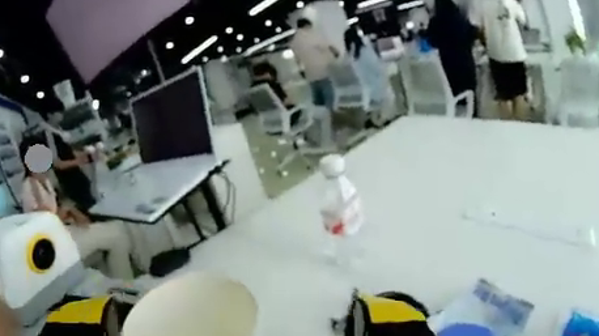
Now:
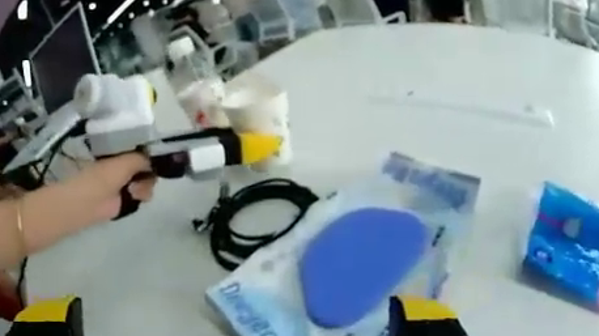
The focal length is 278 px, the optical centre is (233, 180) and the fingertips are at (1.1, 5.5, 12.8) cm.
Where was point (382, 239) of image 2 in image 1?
out of view
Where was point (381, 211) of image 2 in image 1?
[468, 325]
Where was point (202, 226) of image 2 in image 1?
[338, 325]
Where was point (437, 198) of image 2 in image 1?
[505, 317]
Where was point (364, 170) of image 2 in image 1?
[458, 289]
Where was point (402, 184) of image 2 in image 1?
[485, 305]
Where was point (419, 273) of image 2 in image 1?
out of view
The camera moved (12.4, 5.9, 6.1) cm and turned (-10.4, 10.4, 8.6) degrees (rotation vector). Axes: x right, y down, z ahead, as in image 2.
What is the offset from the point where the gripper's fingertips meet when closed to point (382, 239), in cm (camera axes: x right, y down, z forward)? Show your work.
In image 1: out of view, so can't triangulate
Depth: about 17.8 cm
Right of the camera: about 10.9 cm
Down from the camera: about 4.3 cm
Offset = (right, down, depth) - fingertips = (10.9, 4.3, 17.8) - (1.1, 5.5, 12.8) = (9.8, -1.2, 5.0) cm
Would closing now pinch that exact spot? no
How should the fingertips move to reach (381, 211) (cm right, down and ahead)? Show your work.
In image 1: (468, 325)
Lens distortion: too large to triangulate
Depth: about 19.6 cm
Right of the camera: about 11.7 cm
Down from the camera: about 2.4 cm
Offset = (right, down, depth) - fingertips = (11.7, 2.4, 19.6) - (1.1, 5.5, 12.8) = (10.6, -3.1, 6.8) cm
Would closing now pinch that exact spot? no
